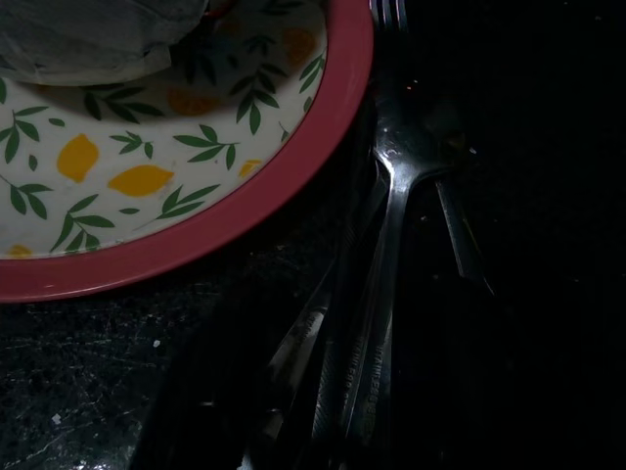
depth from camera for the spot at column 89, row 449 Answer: roughly 0.107m
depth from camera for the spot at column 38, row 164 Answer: roughly 0.133m
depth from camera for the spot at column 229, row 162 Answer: roughly 0.134m
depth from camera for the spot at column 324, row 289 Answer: roughly 0.114m
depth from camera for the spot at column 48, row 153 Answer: roughly 0.134m
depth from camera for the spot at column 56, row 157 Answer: roughly 0.134m
